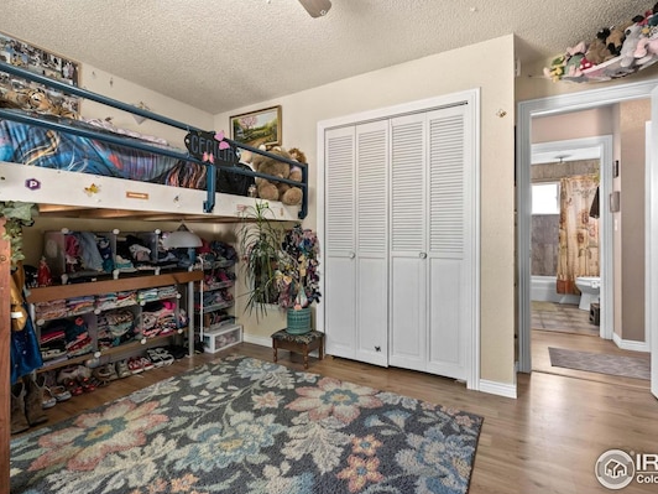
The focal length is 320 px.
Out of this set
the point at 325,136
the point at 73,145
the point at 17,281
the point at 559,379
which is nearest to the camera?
the point at 73,145

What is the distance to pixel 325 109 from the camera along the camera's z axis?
2965mm

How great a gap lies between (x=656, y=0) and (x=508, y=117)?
3.06 ft

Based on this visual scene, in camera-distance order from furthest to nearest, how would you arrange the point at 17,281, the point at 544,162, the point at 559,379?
1. the point at 544,162
2. the point at 559,379
3. the point at 17,281

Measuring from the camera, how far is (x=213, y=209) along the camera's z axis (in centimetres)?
216

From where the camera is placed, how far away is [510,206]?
83.7 inches

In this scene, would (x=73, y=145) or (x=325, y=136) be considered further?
(x=325, y=136)

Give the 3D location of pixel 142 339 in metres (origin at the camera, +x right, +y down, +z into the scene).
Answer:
(-1.52, 0.77, 2.79)

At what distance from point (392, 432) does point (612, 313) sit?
9.45 feet

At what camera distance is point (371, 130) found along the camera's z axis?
8.80 ft

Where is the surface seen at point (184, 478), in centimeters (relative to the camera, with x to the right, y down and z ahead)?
(-62, 101, 145)

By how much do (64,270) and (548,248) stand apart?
20.4 ft

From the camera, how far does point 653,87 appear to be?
210 centimetres

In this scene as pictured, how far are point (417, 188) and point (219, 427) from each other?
205 cm

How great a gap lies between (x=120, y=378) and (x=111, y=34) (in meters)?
2.47

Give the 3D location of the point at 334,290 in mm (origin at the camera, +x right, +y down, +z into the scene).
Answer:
(64, 387, 2895)

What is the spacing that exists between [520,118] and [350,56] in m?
1.43

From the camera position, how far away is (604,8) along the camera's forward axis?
1815 millimetres

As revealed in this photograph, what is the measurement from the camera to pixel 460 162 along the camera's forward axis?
7.53 ft

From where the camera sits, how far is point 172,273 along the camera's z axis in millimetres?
2948

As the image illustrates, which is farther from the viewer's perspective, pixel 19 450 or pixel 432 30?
pixel 432 30

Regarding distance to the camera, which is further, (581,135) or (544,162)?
(544,162)

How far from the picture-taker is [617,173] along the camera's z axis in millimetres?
2981
